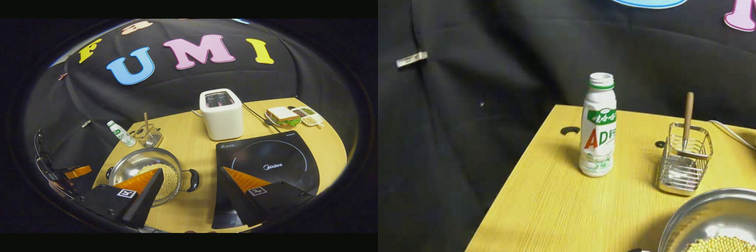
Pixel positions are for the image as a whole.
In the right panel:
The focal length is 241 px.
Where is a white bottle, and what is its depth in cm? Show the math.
Location: (599, 135)
Endpoints: (581, 123), (616, 125)
Apparent size = √((616 - 581)² + (125 - 123)²) = 35 px
True size ≈ 5.5 cm
Depth = focal length · true size / apparent size = 241 · 5.5 / 35 = 37.9 cm
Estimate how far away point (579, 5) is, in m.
0.532
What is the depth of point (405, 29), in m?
0.415
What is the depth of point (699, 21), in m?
0.532
